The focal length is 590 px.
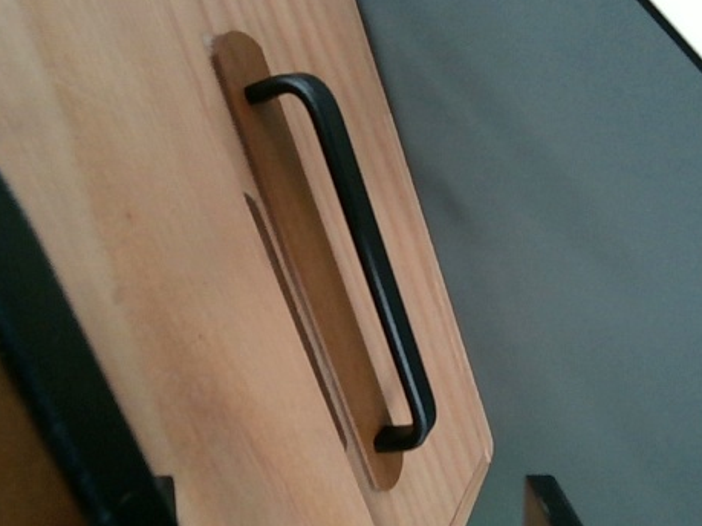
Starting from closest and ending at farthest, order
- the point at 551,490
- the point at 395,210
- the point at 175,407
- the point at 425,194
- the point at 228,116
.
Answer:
the point at 551,490, the point at 175,407, the point at 228,116, the point at 395,210, the point at 425,194

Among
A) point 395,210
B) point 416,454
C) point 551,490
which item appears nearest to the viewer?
point 551,490

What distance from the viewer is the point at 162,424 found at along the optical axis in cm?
17.3

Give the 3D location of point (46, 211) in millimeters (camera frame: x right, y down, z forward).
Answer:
(-78, -13, 155)

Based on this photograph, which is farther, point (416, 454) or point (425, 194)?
point (425, 194)

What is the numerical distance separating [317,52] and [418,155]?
3.61 inches

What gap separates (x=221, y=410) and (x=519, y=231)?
8.30 inches

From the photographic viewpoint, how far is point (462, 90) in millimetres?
324

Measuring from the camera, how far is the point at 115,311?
0.17 metres

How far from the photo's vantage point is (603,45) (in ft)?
0.93

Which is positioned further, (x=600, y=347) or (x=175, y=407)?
(x=600, y=347)

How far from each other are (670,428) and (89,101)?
0.34 m

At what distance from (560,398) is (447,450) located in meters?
0.08

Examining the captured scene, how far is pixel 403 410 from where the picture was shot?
286 millimetres

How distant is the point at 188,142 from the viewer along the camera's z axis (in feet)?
0.67

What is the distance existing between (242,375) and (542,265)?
20.2 cm

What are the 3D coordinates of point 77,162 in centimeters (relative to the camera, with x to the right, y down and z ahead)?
(-7.5, -2.7, 16.6)

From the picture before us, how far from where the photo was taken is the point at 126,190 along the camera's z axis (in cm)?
17.8

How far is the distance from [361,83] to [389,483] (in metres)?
0.21

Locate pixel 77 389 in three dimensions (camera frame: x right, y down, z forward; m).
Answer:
(-0.049, 0.023, 0.106)

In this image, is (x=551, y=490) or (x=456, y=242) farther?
(x=456, y=242)

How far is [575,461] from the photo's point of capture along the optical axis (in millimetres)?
371

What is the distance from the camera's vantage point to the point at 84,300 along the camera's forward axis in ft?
0.52
